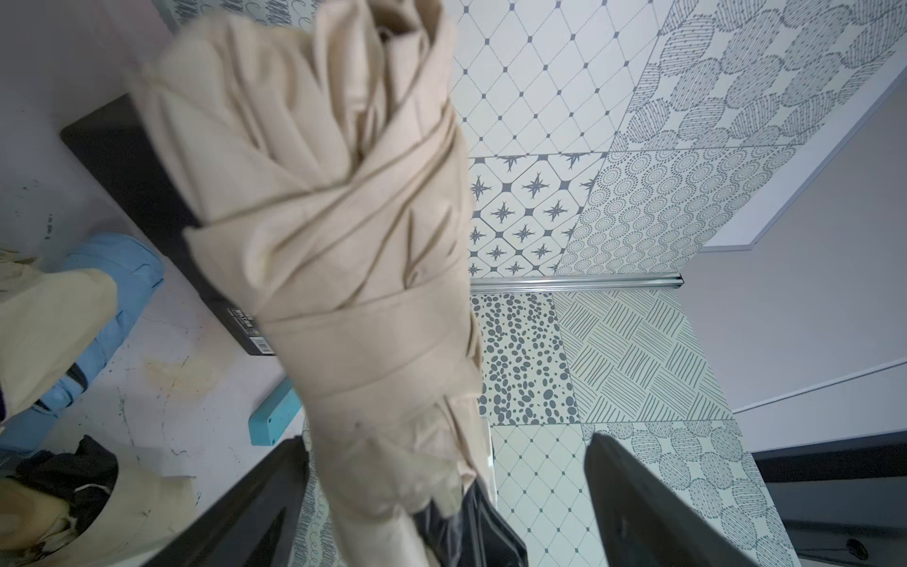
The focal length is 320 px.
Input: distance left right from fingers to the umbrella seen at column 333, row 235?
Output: left: 0.022 meters
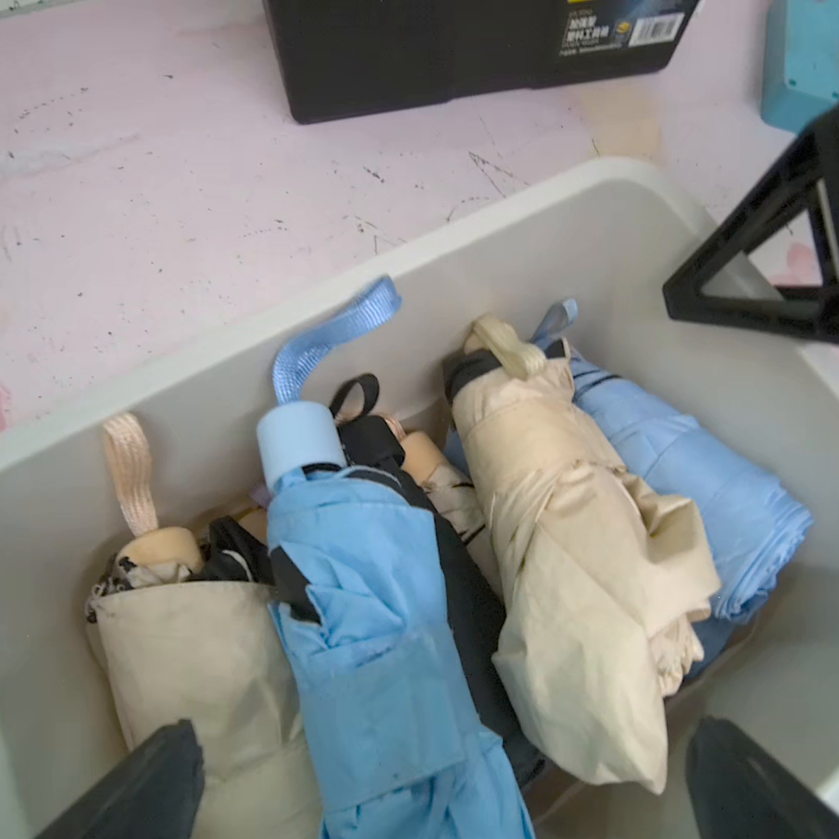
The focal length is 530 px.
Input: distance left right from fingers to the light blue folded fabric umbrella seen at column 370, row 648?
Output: left: 0.021 meters
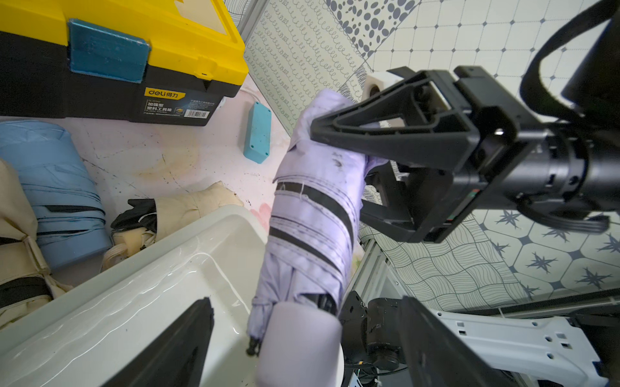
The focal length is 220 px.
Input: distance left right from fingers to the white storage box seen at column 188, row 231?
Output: left: 0.106 meters
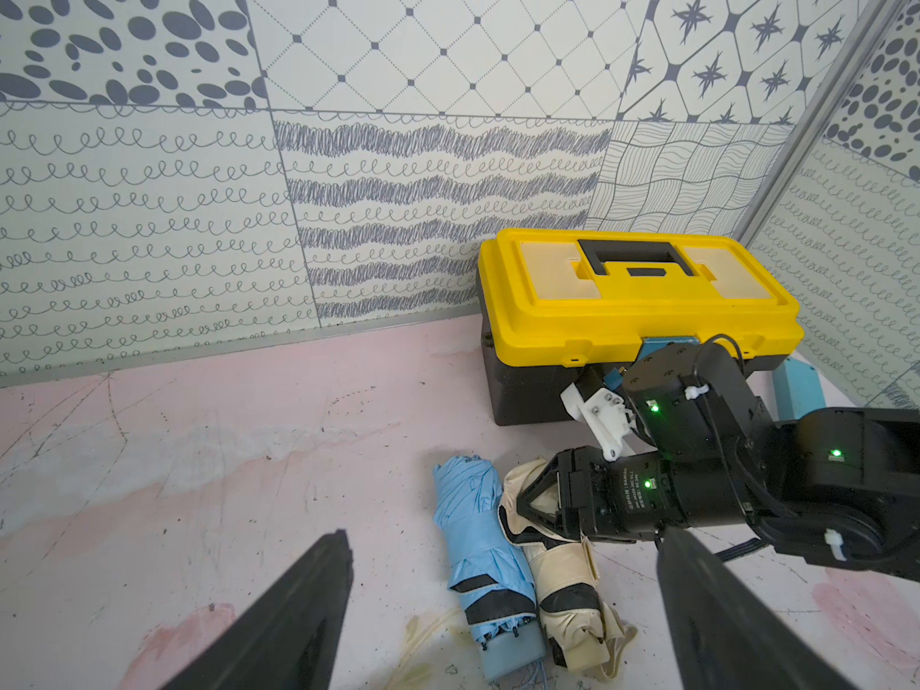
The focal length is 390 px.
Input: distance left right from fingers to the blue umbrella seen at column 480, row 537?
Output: left: 0.022 meters
